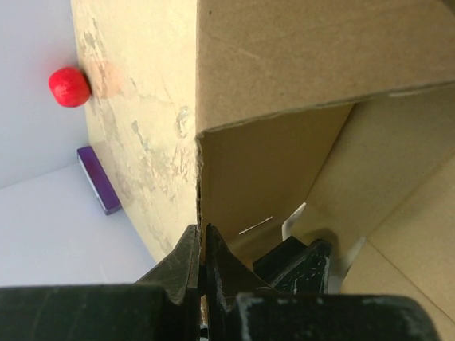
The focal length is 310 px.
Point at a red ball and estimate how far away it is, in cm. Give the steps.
Position in the image: (68, 85)
Edge pixels: (54, 95), (85, 79)
Size in the image = √((85 - 54)² + (95 - 79)²) = 35 px
Actual size ≈ 6.7 cm
Distance from the camera = focal length · actual size / size in the image = 310 · 6.7 / 35 = 59.3 cm
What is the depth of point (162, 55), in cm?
35.4
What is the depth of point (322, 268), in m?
0.231
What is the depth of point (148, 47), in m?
0.373
